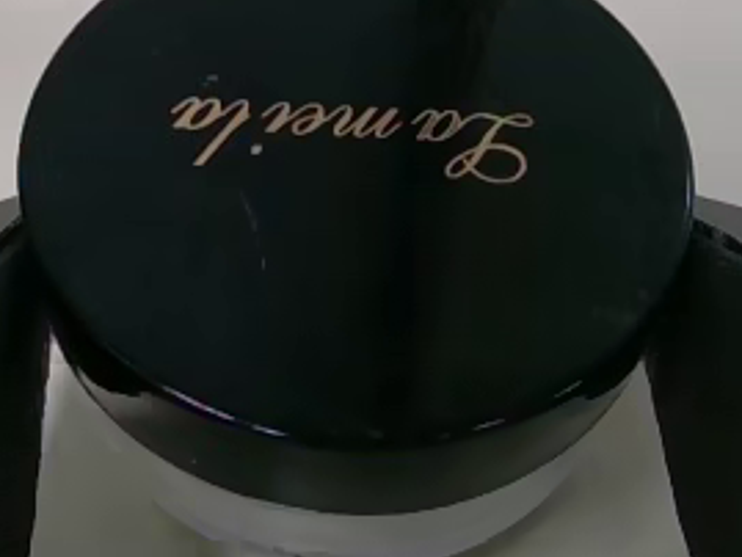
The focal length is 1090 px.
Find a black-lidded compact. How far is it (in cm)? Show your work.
Pixel: (357, 227)
Endpoints: (43, 84), (625, 375)
Span in pixels = sqrt((625 - 43)**2 + (375 - 84)**2) = 651 px
True span ~ 4.9 cm
Depth = focal length * true span / span in pixels = 1090 * 4.9 / 651 = 8.2 cm
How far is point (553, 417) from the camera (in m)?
0.072
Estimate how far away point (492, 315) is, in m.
0.075
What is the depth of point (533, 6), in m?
0.093
